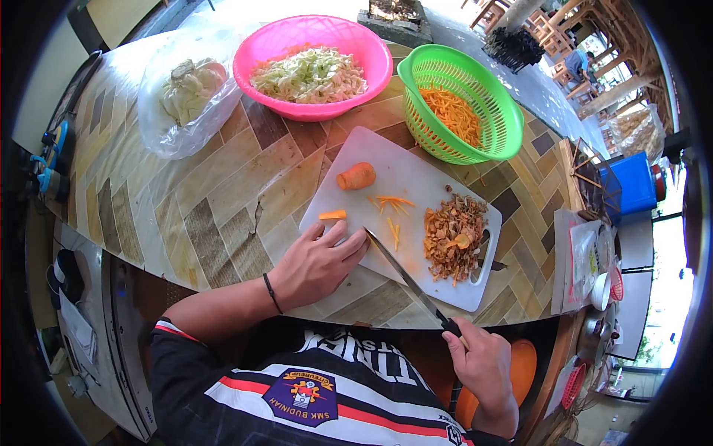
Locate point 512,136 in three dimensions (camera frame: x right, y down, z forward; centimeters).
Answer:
(27.4, -13.9, 30.8)

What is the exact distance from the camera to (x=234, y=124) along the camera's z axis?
1.054 ft

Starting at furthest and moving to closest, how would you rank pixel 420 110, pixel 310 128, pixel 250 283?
pixel 310 128
pixel 420 110
pixel 250 283

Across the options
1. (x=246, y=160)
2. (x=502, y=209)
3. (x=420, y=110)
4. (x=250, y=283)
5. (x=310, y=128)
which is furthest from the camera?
(x=502, y=209)

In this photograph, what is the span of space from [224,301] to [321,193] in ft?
0.654

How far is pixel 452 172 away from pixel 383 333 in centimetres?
76.8

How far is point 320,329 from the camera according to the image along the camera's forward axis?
0.318 meters

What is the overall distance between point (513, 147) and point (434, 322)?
315mm

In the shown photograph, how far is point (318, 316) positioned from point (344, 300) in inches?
1.71

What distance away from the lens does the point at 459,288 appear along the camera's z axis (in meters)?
0.342

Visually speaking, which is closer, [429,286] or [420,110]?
[420,110]

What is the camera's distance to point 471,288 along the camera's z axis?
0.346m

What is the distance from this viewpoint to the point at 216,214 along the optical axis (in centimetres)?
29.2

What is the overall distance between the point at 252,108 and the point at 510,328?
0.974 metres

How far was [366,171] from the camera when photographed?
323 millimetres

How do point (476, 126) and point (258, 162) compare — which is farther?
point (476, 126)

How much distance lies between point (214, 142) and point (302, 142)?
0.499 feet

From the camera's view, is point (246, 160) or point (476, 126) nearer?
point (246, 160)

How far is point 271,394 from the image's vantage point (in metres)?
0.145

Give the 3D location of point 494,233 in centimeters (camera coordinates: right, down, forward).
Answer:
(26.8, 3.2, 37.7)

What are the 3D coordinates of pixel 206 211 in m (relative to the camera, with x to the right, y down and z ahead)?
(-0.221, -0.008, 0.291)

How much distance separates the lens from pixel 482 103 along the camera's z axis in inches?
14.32

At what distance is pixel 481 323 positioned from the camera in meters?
0.349
